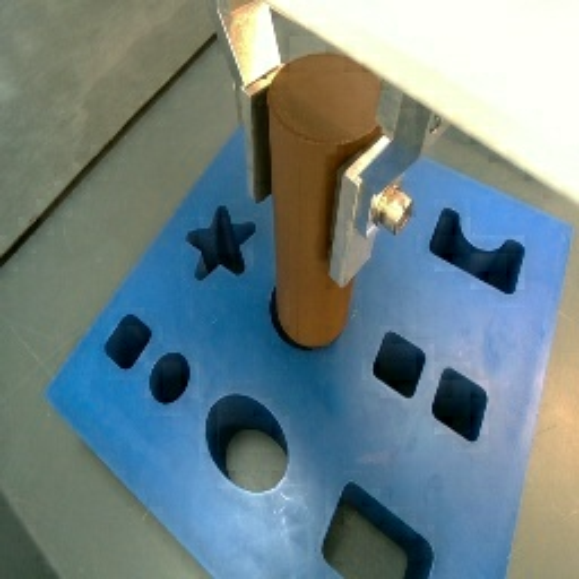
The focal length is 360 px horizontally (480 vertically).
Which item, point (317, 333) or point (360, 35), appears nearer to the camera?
point (360, 35)

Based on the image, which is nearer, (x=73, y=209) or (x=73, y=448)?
(x=73, y=448)

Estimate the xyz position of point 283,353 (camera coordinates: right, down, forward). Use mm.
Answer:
(1, 26, 196)

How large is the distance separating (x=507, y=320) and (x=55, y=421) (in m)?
0.290

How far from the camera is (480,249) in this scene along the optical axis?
21.4 cm

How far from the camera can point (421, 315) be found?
19.9 centimetres

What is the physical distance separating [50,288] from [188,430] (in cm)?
18.5

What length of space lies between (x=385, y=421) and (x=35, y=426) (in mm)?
232

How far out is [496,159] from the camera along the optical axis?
31.0 centimetres

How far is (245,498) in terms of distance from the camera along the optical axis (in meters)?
0.167

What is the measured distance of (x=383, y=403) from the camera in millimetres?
181

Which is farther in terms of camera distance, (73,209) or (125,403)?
(73,209)

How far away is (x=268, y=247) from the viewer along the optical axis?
0.226 metres

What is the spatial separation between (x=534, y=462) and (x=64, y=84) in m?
0.431

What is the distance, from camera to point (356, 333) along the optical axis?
197 mm

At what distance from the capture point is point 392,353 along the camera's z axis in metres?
0.207

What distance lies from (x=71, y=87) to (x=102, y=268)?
14.1 cm

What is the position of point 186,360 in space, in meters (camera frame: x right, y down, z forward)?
(-0.054, 0.029, 0.201)

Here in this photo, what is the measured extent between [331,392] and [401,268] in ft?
0.240

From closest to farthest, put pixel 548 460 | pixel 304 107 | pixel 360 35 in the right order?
1. pixel 360 35
2. pixel 304 107
3. pixel 548 460

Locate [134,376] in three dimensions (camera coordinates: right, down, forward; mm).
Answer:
(-82, 35, 197)

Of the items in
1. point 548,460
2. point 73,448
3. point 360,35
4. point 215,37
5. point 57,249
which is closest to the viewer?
point 360,35

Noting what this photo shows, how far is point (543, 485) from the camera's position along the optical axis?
0.205 metres
